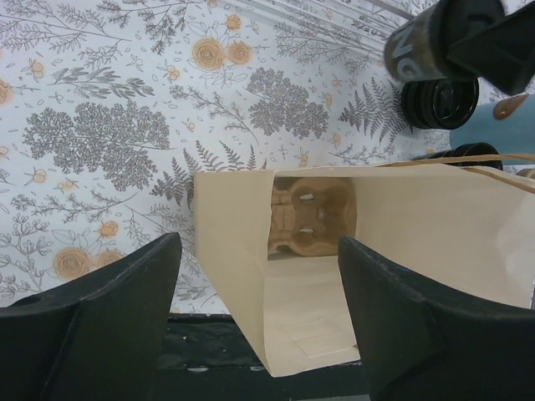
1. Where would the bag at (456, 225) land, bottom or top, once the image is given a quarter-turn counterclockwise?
Top
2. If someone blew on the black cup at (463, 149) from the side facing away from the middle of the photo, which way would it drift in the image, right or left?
Left
